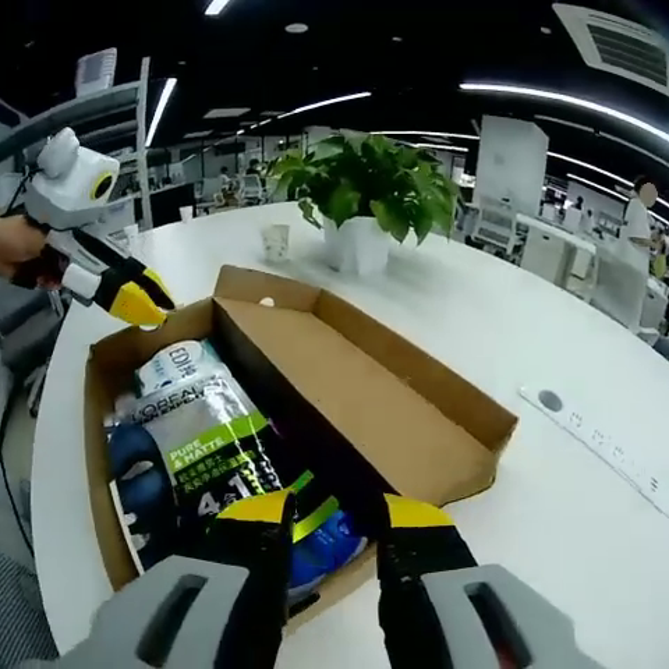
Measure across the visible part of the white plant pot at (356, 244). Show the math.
Physical size ≈ 13.2 cm
Opposite edges: (327, 247), (390, 244)
Size in pixels = √((390 - 327)² + (247 - 244)²) = 63 px
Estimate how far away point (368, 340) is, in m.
0.339
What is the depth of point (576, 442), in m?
0.250
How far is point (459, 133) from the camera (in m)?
4.134
